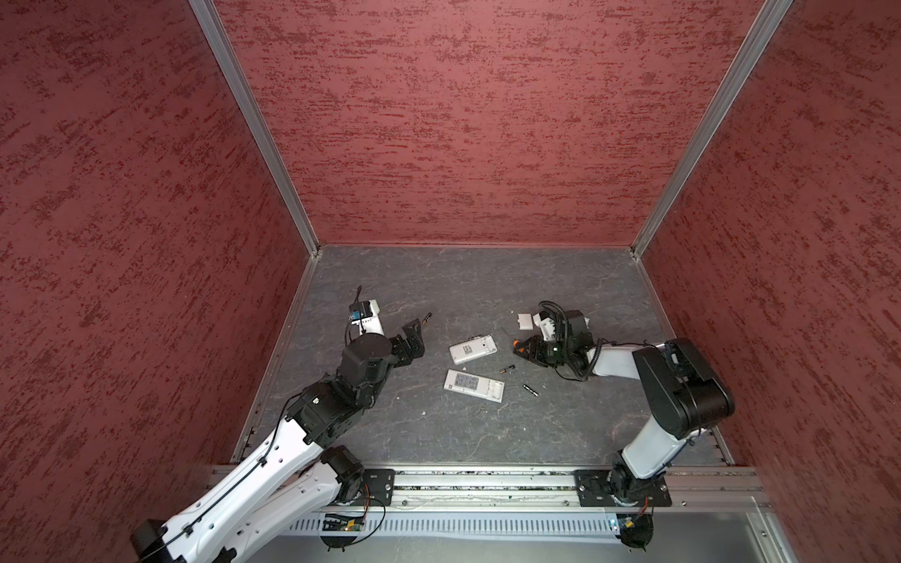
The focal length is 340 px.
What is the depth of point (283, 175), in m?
1.02
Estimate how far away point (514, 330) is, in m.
1.02
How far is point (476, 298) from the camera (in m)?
1.10
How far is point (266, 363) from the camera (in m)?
0.99
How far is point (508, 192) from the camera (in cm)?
109.0
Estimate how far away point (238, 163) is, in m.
0.86
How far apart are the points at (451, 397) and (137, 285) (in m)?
0.68
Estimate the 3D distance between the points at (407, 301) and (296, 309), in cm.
36.7
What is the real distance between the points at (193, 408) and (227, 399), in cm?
10.8
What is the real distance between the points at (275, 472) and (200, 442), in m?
0.44
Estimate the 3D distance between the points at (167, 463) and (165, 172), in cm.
55.5
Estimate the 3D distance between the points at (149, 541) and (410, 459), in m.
0.48
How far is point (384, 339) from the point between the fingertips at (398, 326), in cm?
18.8
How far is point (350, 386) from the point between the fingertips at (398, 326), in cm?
22.7
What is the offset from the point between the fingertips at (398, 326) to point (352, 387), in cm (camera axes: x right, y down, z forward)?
-2.9, 6.2, -21.9
